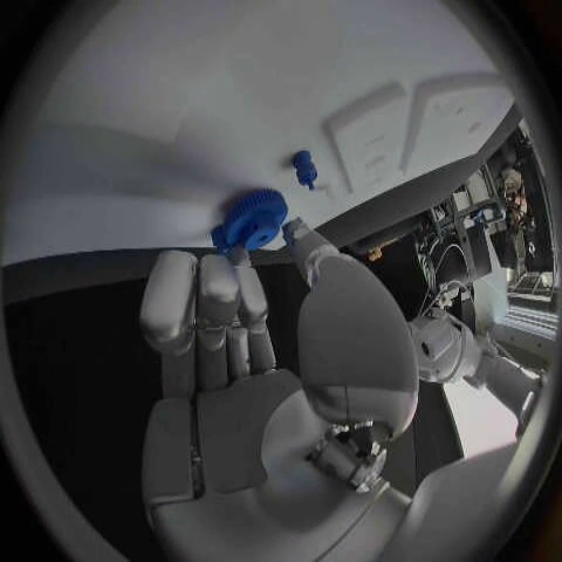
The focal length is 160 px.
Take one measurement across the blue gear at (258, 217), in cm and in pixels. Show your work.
Real size ≈ 7.5 cm
Opposite edges: (213, 245), (285, 201)
Size in pixels = √((285 − 213)² + (245 − 201)²) = 84 px
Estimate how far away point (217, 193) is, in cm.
10.3
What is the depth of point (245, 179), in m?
0.100
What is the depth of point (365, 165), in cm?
10.8
